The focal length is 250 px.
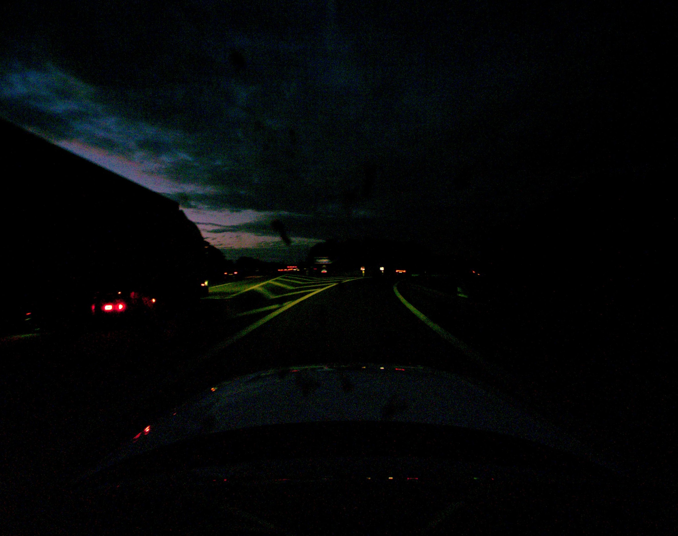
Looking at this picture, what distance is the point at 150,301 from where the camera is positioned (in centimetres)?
806

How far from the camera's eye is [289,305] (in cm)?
969

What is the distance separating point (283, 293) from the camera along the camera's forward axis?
13.8m

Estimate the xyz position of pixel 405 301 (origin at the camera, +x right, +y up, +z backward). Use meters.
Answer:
(2.77, -1.56, -11.43)

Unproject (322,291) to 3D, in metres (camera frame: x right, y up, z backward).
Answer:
(-1.24, -1.45, -14.65)

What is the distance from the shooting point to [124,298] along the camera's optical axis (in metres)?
7.04

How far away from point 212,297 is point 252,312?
6116 mm

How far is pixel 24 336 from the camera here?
201 inches

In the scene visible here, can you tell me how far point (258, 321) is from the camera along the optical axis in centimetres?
700

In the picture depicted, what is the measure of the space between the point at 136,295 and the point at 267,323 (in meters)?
4.23

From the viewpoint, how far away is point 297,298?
38.5 feet

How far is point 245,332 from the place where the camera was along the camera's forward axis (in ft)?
19.0

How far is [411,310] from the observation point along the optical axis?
9.06m

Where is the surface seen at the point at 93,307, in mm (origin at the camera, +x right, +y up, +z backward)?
(-5713, -914, -5798)
